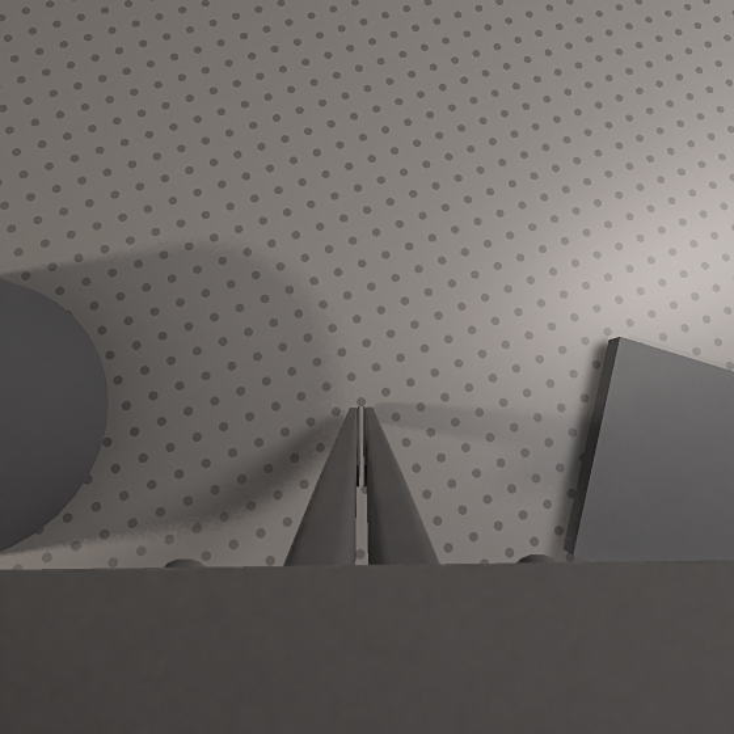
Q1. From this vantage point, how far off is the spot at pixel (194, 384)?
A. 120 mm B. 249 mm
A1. A

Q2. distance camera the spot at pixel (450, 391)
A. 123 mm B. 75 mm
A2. A

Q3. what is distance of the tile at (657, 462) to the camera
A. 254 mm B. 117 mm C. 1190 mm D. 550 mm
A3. B

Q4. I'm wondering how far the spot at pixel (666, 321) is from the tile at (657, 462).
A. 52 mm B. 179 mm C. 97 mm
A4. A

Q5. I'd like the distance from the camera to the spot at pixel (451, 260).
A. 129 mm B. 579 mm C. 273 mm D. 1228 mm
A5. A

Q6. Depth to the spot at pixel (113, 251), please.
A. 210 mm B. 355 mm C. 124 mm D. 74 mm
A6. C

